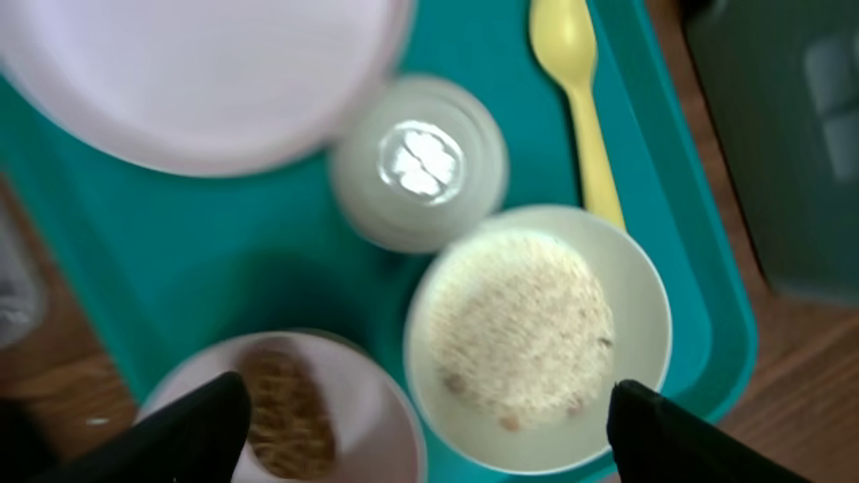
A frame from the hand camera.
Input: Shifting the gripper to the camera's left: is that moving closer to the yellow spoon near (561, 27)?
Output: no
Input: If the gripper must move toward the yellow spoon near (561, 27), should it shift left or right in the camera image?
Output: right
